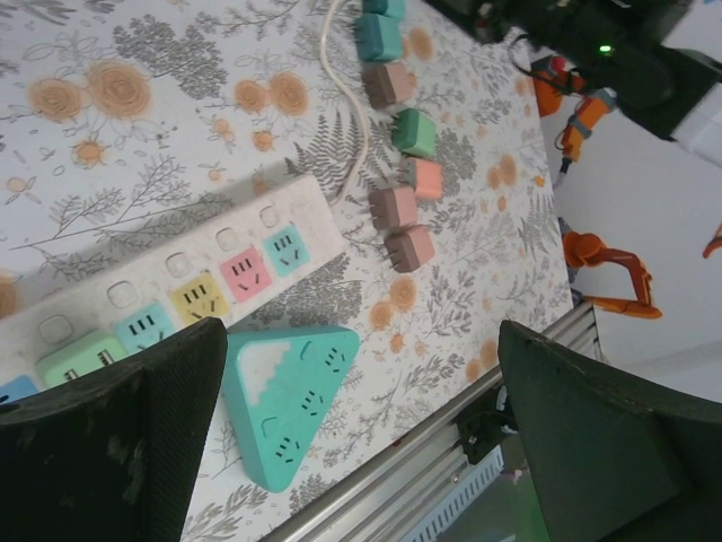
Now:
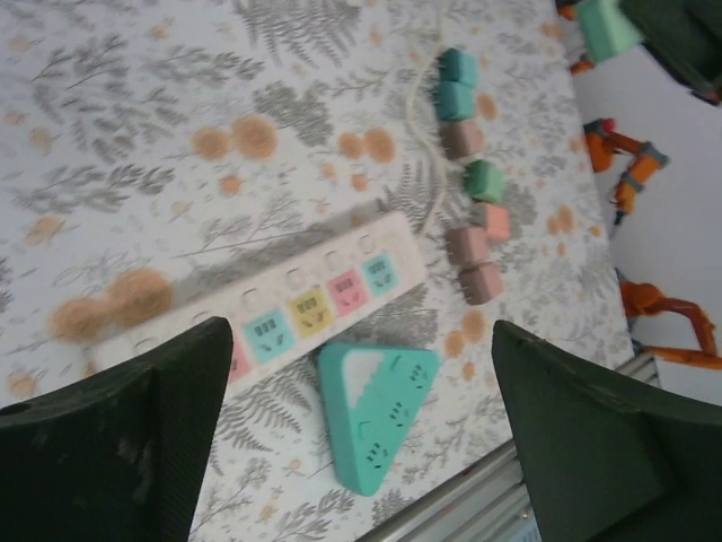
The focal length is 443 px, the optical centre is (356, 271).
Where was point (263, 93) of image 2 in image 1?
[127, 30]
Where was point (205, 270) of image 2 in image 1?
[63, 260]
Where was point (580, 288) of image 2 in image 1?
[521, 243]
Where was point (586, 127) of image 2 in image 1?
[533, 65]
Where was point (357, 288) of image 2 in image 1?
[257, 269]
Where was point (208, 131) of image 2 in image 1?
[51, 83]
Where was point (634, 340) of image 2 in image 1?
[574, 290]
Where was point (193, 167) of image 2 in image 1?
[33, 132]
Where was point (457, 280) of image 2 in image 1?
[383, 246]
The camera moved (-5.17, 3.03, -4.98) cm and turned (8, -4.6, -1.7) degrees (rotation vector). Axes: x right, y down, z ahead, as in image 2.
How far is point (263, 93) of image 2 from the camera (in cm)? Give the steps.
In image 1: (127, 30)
Lens distortion: small
With the camera's turn undone = (127, 30) rotated by (-8, 4.6, 1.7) degrees = (188, 106)
Shift in x = 188 − 263 = -75 px
Pixels from centre = 188 − 356 = -168 px
Depth = (focal length × move right − pixels from centre × move ahead) / shift = (443 × (-5.17) − (-168) × (-4.98)) / (-75) = (-2290.31 − 836.64) / (-75) = -3126.95 / (-75) = 41.7 cm
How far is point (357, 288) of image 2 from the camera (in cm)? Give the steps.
In image 1: (257, 269)
Lens distortion: small
With the camera's turn undone = (257, 269) rotated by (-8, 4.6, 1.7) degrees = (292, 328)
Shift in x = 292 − 357 = -65 px
Pixels from centre = 292 − 356 = -64 px
Depth = (focal length × move right − pixels from centre × move ahead) / shift = (443 × (-5.17) − (-64) × (-4.98)) / (-65) = (-2290.31 − 318.72) / (-65) = -2609.03 / (-65) = 40.1 cm
